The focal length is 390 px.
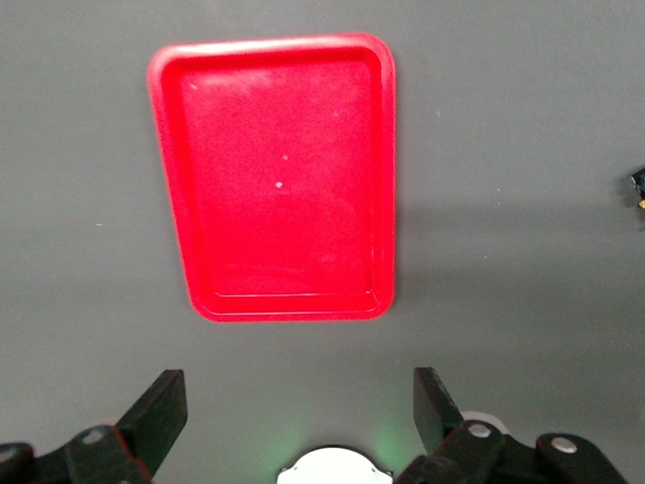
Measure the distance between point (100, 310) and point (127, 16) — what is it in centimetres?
38.3

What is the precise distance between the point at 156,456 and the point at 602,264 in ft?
1.809

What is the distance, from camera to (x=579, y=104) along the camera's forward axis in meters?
0.431

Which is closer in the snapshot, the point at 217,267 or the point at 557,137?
the point at 557,137

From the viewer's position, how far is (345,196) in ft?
1.577

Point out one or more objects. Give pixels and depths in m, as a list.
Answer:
- red tray (282, 182): 0.479 m

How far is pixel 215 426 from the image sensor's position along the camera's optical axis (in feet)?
2.042

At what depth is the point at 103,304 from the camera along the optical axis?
0.553 meters

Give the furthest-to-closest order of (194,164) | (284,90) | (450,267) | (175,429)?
(450,267)
(194,164)
(284,90)
(175,429)

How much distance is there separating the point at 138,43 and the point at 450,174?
0.386 meters

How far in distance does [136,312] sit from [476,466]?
55.8 centimetres

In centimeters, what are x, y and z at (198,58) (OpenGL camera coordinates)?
(-13.8, 20.2, -41.9)

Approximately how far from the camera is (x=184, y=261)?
501 millimetres

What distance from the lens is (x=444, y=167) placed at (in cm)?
46.3

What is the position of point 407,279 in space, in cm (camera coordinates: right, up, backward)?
(10.8, -4.4, -51.6)

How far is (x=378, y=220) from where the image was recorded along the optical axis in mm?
475

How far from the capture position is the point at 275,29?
0.419m

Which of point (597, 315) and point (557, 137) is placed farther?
point (597, 315)
